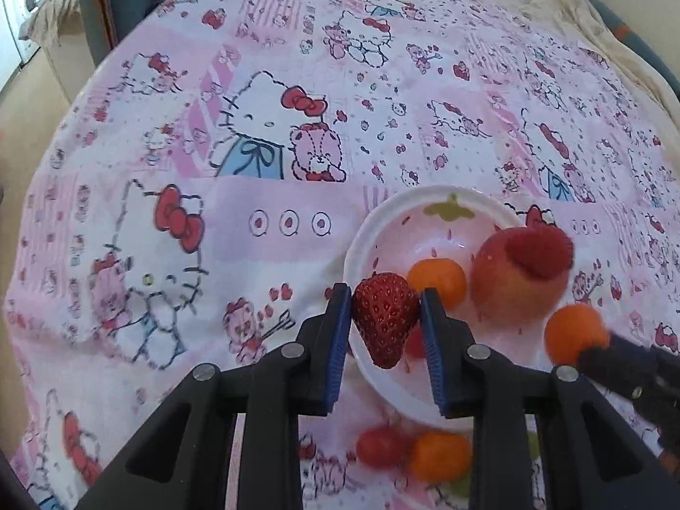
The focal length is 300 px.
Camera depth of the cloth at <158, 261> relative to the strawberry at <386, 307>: farther.
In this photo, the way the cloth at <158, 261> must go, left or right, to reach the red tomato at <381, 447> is right.
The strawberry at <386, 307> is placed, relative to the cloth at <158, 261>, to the right in this shot.
